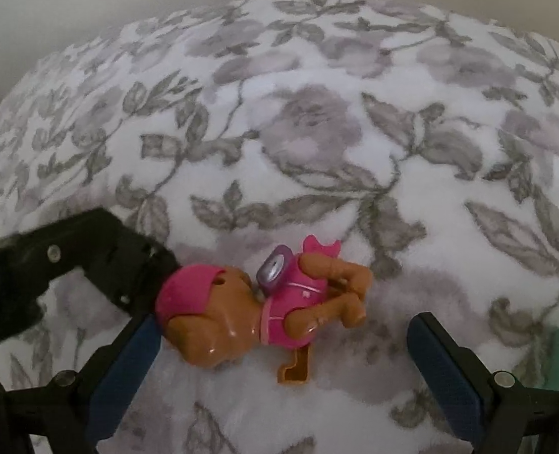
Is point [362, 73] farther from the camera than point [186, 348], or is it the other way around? point [362, 73]
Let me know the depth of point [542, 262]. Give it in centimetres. 10.6
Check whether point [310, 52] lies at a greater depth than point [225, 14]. no
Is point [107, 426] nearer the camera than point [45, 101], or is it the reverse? point [107, 426]
